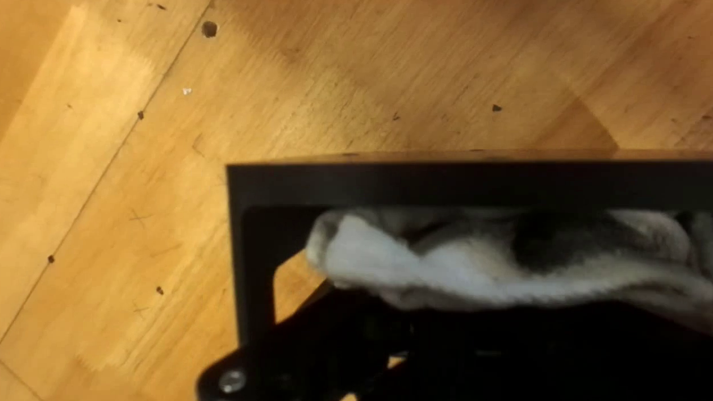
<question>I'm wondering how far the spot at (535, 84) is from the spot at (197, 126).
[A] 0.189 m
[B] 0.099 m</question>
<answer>A</answer>
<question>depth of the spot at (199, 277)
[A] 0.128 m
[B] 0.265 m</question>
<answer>B</answer>
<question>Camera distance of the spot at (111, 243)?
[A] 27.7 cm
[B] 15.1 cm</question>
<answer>A</answer>
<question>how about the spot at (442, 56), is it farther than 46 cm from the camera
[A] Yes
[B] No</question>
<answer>B</answer>
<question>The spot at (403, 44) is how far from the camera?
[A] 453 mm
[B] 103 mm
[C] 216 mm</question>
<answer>C</answer>
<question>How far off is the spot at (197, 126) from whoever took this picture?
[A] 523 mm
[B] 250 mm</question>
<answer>B</answer>
